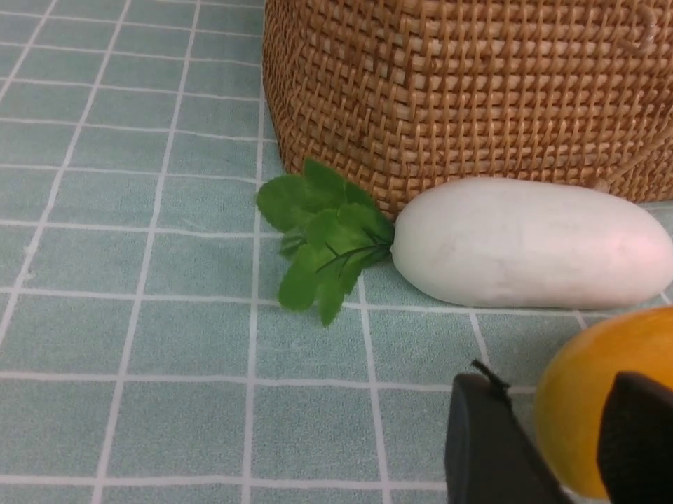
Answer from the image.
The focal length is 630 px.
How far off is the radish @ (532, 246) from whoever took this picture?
The camera is 250 mm from the radish @ (532, 246).
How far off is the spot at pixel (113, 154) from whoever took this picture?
The camera is 319 mm from the spot at pixel (113, 154).
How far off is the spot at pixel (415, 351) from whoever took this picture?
The camera is 256 mm from the spot at pixel (415, 351).
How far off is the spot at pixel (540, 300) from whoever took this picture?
The camera is 269 mm from the spot at pixel (540, 300).
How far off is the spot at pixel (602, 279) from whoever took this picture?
The camera is 259 mm from the spot at pixel (602, 279).
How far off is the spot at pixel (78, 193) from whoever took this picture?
The camera is 294 mm from the spot at pixel (78, 193).
